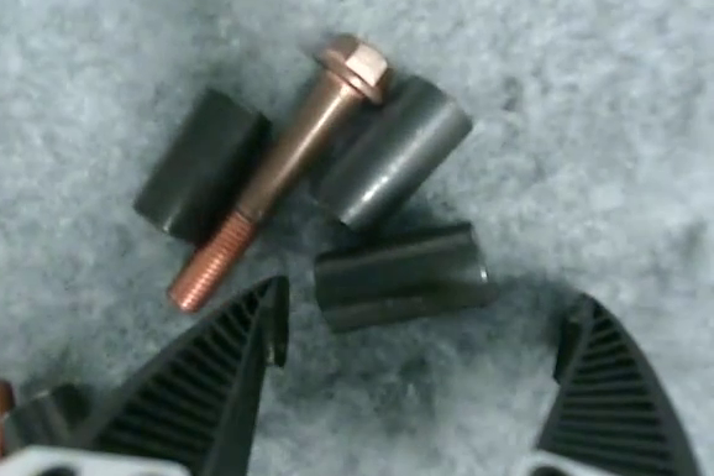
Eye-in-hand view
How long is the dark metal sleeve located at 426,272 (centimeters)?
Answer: Somewhere around 3.4 cm.
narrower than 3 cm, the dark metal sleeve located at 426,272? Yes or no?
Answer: Yes.
